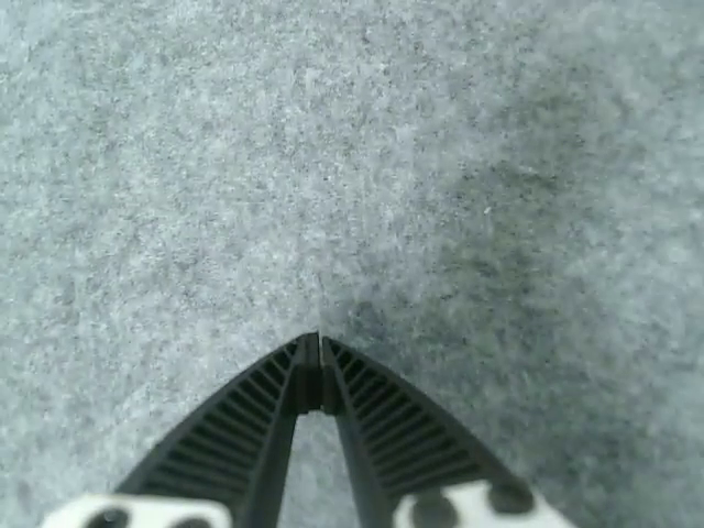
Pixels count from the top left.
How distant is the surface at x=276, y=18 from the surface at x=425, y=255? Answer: 104 mm
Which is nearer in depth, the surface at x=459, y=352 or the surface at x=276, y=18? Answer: the surface at x=459, y=352
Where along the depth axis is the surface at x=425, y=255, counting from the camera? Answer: 155 mm
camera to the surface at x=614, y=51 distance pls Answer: 160 mm
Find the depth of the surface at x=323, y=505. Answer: 142 mm
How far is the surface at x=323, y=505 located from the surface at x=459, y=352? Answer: 59 mm
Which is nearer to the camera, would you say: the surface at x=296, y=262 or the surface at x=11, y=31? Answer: the surface at x=296, y=262
